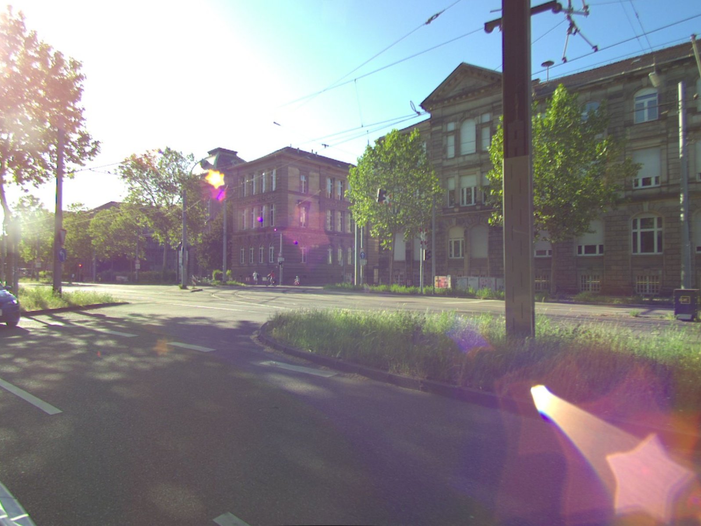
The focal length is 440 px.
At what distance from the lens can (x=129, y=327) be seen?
37.6ft

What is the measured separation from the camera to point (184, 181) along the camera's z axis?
5247 centimetres

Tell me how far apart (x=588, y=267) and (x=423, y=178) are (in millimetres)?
13875

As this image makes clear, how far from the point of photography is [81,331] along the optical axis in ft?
35.7

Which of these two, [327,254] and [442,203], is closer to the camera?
[442,203]

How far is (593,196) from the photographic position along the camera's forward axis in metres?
24.8

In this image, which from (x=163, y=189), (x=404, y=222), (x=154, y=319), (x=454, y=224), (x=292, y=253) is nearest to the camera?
(x=154, y=319)

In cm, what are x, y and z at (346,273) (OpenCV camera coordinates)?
(-64, 154, 6505)

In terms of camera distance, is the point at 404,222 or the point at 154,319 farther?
the point at 404,222

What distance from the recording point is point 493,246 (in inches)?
1457

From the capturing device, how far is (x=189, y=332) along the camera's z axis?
34.2 feet

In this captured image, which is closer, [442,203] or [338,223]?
[442,203]

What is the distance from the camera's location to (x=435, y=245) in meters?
40.5

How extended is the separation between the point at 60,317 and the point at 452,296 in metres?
22.7

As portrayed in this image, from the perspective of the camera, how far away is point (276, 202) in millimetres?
56114

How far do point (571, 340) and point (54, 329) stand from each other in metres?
12.0

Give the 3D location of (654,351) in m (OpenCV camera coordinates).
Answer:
(3.85, 1.09, 5.74)

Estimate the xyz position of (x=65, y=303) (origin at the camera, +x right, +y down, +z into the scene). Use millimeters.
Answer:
(-10976, 1501, 16317)

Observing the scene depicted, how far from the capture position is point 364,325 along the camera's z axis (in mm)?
9501

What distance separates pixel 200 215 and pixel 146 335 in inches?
1992

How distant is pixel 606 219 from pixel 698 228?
5.14 m

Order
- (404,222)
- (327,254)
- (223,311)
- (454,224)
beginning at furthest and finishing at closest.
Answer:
1. (327,254)
2. (454,224)
3. (404,222)
4. (223,311)

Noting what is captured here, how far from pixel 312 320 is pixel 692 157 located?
30922 mm
